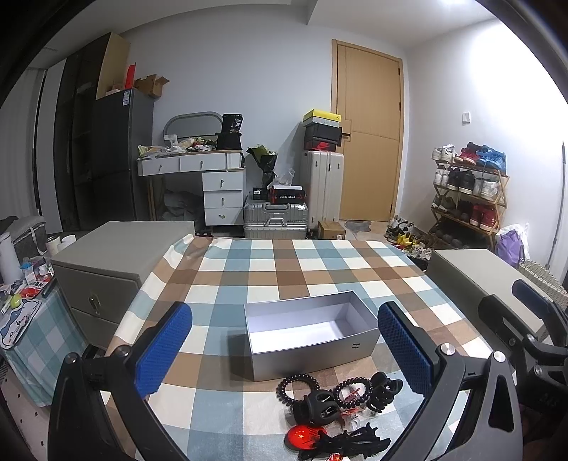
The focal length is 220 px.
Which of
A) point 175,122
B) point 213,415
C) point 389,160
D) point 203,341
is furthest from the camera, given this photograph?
point 389,160

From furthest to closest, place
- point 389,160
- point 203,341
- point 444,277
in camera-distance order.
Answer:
point 389,160, point 444,277, point 203,341

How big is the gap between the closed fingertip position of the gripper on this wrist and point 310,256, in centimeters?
48.6

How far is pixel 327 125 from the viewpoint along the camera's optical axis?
5.423 ft

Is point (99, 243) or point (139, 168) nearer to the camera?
point (99, 243)

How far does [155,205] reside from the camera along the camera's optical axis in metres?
1.87

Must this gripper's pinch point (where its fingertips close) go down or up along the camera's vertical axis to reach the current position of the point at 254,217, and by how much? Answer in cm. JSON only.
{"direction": "up", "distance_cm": 21.4}

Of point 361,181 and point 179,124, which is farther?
point 361,181

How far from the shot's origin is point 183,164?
156.7 centimetres

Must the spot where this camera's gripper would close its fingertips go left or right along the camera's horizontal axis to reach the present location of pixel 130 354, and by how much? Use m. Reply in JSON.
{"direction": "left", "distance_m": 0.057}

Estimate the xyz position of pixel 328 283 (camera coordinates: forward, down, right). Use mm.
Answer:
(487, 93, 99)

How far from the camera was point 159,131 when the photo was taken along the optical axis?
5.919 ft

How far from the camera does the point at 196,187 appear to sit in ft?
6.67

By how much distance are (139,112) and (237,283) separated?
2040 millimetres

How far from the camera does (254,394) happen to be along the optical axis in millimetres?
229

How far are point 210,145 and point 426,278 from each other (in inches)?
71.05

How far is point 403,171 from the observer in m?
2.26

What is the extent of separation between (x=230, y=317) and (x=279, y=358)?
0.517ft

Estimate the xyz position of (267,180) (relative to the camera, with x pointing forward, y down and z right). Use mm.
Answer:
(2008, -588, -165)

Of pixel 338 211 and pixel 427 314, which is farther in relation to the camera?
pixel 338 211

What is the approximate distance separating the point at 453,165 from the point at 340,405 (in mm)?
1776

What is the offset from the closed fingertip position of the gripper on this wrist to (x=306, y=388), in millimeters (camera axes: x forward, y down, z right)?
(111, 158, 30)

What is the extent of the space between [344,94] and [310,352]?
96.32 inches

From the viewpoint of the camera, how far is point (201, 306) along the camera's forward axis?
1.269 ft

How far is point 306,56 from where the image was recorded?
1.67m

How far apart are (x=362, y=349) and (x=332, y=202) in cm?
164.2

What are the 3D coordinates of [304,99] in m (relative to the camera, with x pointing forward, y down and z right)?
(1.879, -1.453, 0.205)
